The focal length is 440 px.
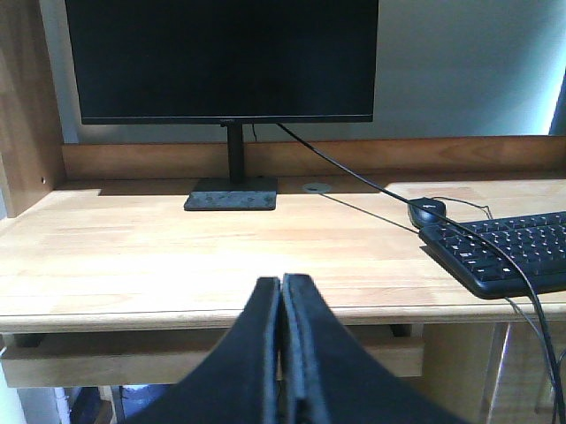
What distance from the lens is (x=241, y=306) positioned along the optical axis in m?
0.54

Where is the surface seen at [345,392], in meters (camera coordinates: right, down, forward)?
(0.009, 0.029, 0.066)

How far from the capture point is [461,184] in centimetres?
97.0

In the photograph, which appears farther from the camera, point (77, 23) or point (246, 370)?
point (77, 23)

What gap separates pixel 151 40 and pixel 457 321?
66.6 cm

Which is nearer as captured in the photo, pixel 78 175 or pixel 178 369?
pixel 178 369

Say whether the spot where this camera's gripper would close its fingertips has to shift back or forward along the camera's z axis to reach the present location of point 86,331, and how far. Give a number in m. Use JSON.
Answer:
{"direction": "forward", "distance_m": 0.408}

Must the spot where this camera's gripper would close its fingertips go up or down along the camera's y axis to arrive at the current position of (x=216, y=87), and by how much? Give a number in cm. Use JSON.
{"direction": "up", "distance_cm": 23.7}

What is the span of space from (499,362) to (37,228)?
2.473ft

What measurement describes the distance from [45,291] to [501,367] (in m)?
0.62

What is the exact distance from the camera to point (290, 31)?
0.79 m

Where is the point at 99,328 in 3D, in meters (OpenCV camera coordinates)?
(-0.222, 0.156, 0.523)

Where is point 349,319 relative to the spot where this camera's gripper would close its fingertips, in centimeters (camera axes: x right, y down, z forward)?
(7.8, 11.9, 41.6)

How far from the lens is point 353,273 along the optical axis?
613 millimetres

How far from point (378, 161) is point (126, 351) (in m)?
0.70

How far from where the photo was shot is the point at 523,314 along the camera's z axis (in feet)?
1.80

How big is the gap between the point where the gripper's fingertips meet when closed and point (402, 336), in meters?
0.51

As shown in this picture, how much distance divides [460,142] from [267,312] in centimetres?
103.4

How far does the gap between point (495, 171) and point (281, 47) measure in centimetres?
60.5

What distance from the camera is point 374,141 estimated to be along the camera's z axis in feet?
3.35

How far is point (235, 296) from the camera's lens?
0.56 m

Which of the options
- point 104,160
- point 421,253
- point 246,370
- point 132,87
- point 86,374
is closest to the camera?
point 246,370

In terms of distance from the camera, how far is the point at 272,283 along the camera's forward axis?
109 mm

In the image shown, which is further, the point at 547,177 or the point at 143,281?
the point at 547,177

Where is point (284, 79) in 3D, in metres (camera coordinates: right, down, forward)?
(-0.003, -0.221, 0.818)

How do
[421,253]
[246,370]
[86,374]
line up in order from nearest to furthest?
[246,370], [86,374], [421,253]

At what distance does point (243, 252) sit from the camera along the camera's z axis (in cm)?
67.2
